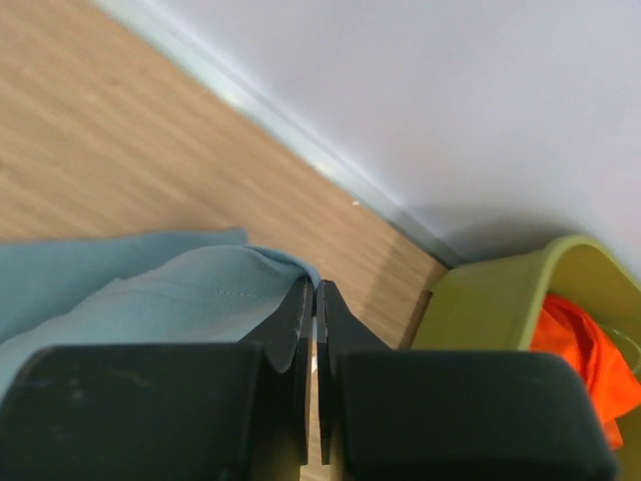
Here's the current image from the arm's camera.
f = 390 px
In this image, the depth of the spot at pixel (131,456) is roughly 1 inch.
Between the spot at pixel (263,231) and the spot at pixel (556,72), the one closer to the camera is the spot at pixel (556,72).
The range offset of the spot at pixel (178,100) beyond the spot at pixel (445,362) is 13 inches.
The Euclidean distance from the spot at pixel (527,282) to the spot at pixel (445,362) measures 14 inches.
